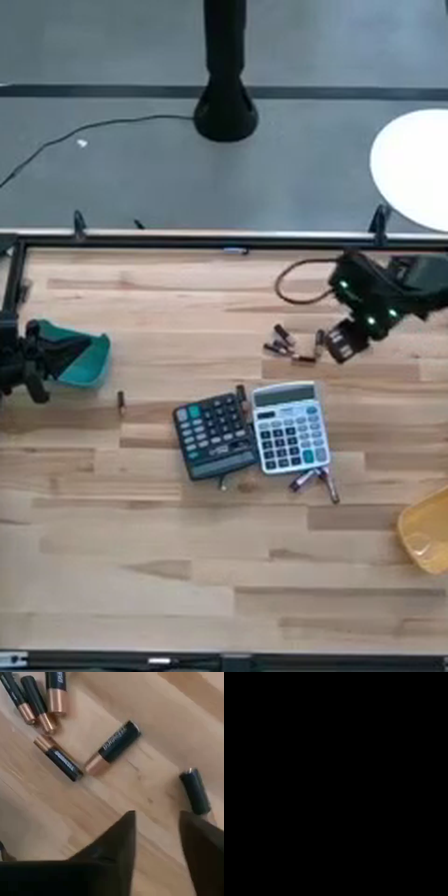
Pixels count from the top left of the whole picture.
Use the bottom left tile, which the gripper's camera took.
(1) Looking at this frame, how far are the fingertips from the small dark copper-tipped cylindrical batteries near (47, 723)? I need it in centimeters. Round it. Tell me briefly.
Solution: Measured from the fingertips, the small dark copper-tipped cylindrical batteries near (47, 723) is 11 cm away.
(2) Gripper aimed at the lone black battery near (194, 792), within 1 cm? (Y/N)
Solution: N
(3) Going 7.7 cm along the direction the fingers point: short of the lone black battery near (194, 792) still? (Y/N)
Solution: N
